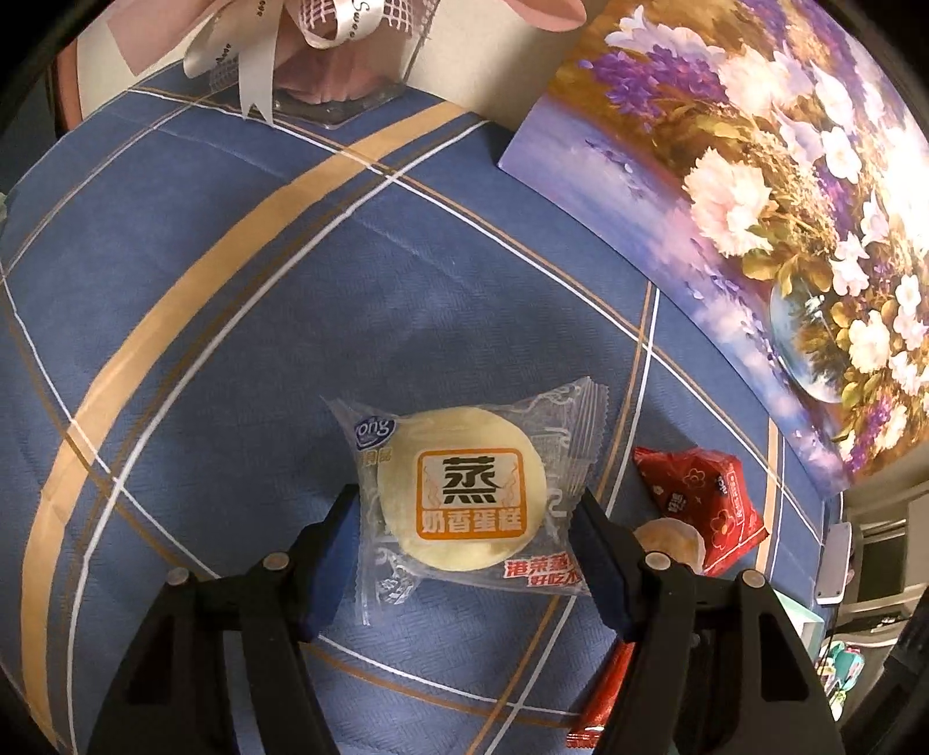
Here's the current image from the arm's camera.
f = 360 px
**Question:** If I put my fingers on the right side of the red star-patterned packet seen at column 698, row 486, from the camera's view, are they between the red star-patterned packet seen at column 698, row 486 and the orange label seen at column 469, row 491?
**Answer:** No

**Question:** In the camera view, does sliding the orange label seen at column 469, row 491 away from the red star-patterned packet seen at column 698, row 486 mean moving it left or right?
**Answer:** Left

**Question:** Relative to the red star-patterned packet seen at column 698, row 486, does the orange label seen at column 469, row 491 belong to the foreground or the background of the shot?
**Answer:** The foreground

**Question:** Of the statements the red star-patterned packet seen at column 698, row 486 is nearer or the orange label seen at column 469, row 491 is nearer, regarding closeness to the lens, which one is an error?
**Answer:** The red star-patterned packet is nearer

